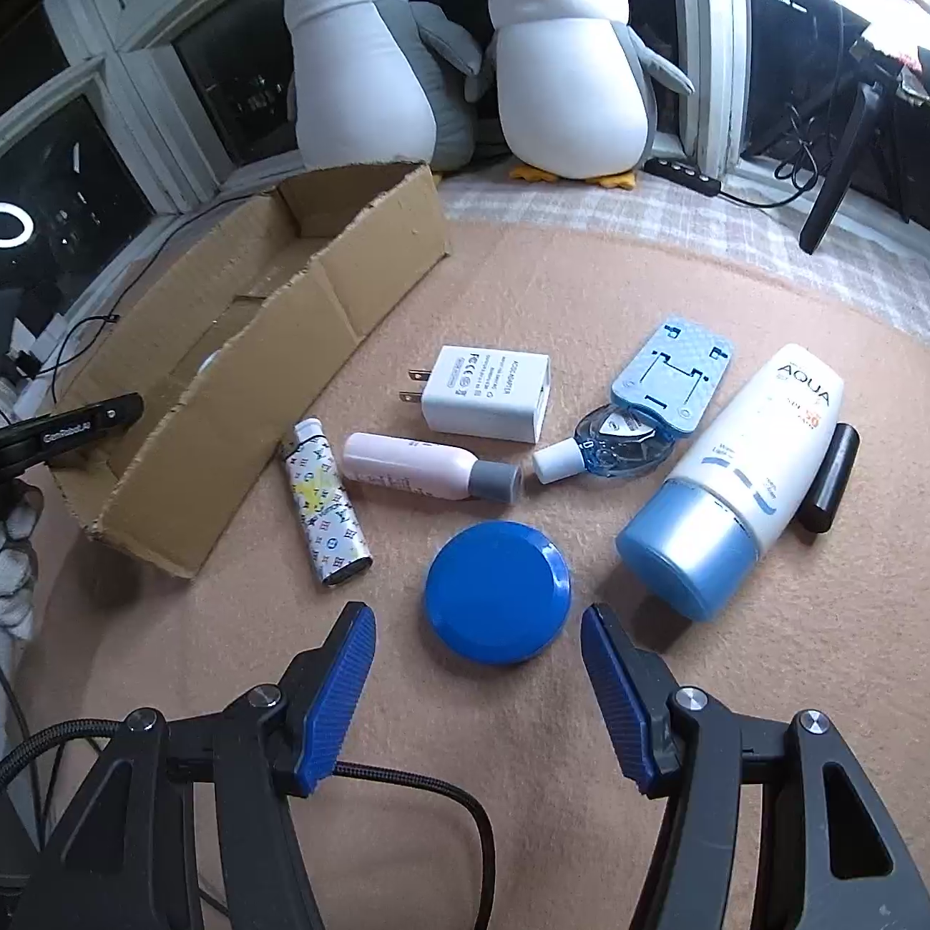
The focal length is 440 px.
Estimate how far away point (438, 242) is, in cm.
23.8
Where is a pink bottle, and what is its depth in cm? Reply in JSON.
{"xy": [417, 466], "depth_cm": 16.6}
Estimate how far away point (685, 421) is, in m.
0.151
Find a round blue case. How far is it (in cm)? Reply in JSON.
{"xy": [497, 591], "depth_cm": 14.4}
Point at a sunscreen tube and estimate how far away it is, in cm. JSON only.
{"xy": [731, 487], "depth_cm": 12.7}
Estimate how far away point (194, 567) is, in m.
0.179
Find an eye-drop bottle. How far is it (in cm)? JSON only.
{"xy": [599, 448], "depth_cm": 16.1}
